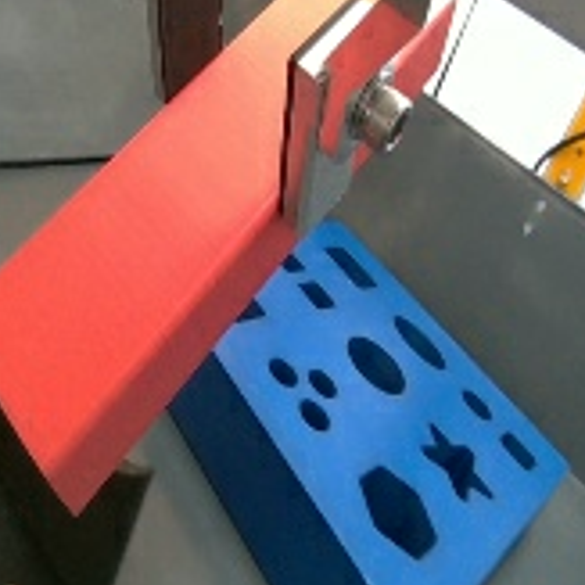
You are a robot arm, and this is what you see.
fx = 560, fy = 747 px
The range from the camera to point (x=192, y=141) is 5.2 inches.
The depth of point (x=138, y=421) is 4.8 inches.
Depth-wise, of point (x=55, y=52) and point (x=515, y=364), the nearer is point (x=55, y=52).
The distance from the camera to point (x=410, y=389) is 15.1 inches.
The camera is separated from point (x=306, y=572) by 10.9 inches.
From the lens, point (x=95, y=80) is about 19.3 inches away.
